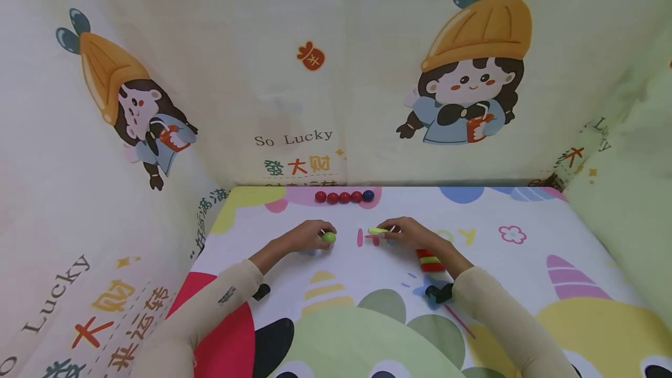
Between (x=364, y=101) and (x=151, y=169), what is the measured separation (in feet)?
1.76

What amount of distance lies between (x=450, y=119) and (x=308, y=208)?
0.46 metres

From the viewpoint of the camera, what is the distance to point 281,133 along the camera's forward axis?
2.108ft

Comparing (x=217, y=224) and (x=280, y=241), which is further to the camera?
(x=217, y=224)

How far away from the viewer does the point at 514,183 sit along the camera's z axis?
75.8 cm

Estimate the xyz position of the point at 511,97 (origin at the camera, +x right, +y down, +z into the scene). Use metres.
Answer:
(0.413, -0.240, 0.576)

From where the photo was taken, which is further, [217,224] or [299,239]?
[217,224]

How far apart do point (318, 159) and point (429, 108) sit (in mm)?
333

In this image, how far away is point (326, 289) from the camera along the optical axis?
0.55m

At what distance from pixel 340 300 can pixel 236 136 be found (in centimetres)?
53.4

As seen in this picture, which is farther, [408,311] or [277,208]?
[277,208]

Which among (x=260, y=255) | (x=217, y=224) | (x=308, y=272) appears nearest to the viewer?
(x=260, y=255)

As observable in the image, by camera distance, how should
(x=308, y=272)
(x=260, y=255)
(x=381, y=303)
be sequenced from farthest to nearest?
(x=308, y=272) > (x=381, y=303) > (x=260, y=255)

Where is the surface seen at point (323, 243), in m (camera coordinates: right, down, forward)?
(-0.031, 0.140, 0.557)

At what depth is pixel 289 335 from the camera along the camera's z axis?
0.48 meters

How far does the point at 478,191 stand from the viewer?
71.4 centimetres

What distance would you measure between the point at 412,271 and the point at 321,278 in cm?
21.4

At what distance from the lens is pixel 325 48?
0.51 m

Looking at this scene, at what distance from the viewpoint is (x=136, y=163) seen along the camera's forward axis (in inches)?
20.39

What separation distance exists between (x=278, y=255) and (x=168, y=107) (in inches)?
20.12

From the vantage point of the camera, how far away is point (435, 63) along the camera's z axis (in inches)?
20.47

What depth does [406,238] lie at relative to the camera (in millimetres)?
506

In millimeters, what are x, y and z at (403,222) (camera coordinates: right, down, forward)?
(149, 84, 541)
